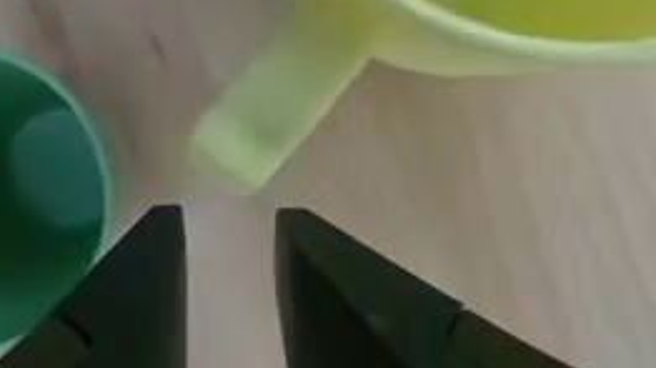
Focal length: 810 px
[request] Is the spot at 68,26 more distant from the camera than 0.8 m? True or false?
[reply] False.
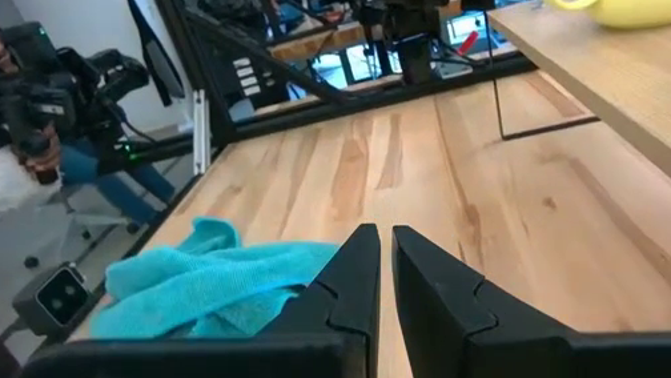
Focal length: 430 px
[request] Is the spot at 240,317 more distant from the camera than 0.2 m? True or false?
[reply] True.
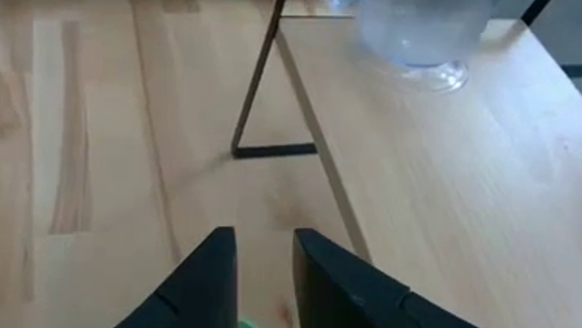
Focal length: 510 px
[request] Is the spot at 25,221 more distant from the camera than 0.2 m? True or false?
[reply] True.
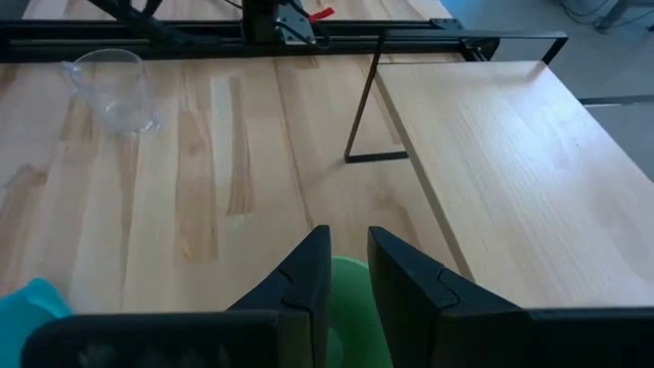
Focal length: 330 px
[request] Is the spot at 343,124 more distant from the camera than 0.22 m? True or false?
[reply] True.
